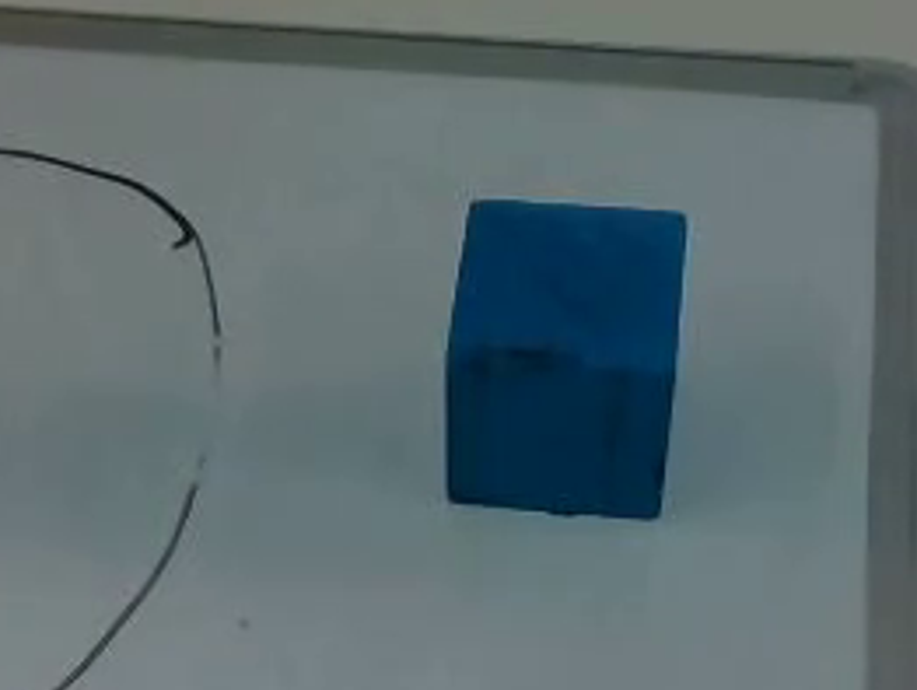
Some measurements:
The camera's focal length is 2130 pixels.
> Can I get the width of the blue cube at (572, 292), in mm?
47 mm wide.
